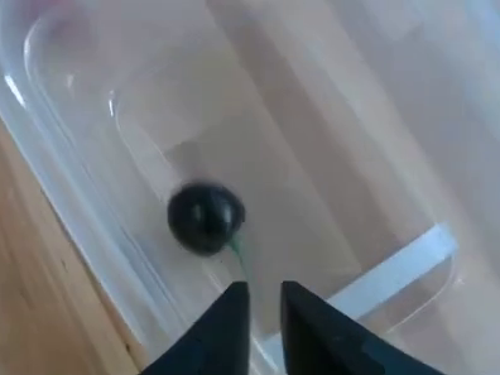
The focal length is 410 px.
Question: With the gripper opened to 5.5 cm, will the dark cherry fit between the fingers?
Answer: yes

